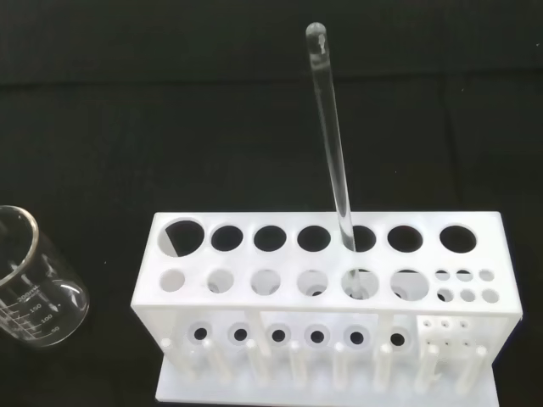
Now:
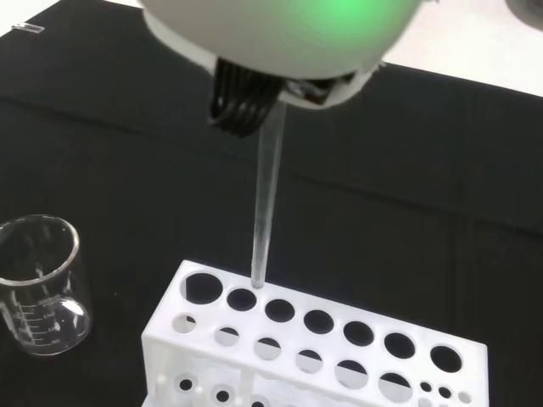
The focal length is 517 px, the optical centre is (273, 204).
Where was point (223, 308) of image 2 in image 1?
[209, 252]
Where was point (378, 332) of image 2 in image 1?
[380, 231]
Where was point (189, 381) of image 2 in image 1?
[203, 329]
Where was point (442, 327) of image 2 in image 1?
[451, 201]
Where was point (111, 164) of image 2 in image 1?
[63, 127]
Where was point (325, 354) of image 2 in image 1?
[328, 270]
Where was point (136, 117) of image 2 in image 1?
[74, 68]
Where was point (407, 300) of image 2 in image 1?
[409, 183]
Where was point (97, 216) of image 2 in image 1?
[64, 187]
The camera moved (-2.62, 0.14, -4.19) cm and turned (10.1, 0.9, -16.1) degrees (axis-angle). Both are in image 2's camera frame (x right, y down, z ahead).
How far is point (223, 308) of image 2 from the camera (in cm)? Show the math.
Same point in image 1: (209, 252)
Lens distortion: small
With the camera's turn undone = (209, 252) rotated by (-10.1, -0.9, 16.1) degrees = (175, 324)
Shift in x = 175 − 223 = -48 px
Pixels from centre = 175 − 273 = -98 px
Depth = (focal length × move right − pixels from centre × move ahead) ÷ shift = (517 × (-2.62) − (-98) × (-4.19)) ÷ (-48) = (-1354.54 − 410.62) ÷ (-48) = -1765.16 ÷ (-48) = 36.8 cm
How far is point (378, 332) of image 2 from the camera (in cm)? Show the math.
Same point in image 1: (380, 231)
Lens distortion: small
With the camera's turn undone = (380, 231) rotated by (-10.1, -0.9, 16.1) degrees = (350, 351)
Shift in x = 350 − 378 = -28 px
Pixels from centre = 350 − 273 = 77 px
Depth = (focal length × move right − pixels from centre × move ahead) ÷ shift = (517 × (-2.62) − 77 × (-4.19)) ÷ (-28) = (-1354.54 − (-322.63)) ÷ (-28) = -1031.91 ÷ (-28) = 36.9 cm
